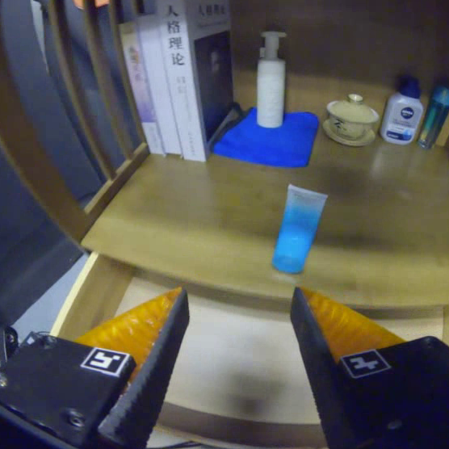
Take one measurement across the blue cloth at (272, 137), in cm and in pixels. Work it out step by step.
Actual size ≈ 13.4 cm
Edge pixels: (223, 133), (313, 141)
Size in the image = sqrt((313 - 223)^2 + (141 - 133)^2) = 90 px
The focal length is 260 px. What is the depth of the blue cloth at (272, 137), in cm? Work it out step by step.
Distance = focal length * actual size / size in the image = 260 * 13.4 / 90 = 38.7 cm
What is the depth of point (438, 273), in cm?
20.6
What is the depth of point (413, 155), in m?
0.37
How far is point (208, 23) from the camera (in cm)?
25.9
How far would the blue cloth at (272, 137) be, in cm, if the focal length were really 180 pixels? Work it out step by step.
Distance = focal length * actual size / size in the image = 180 * 13.4 / 90 = 26.8 cm
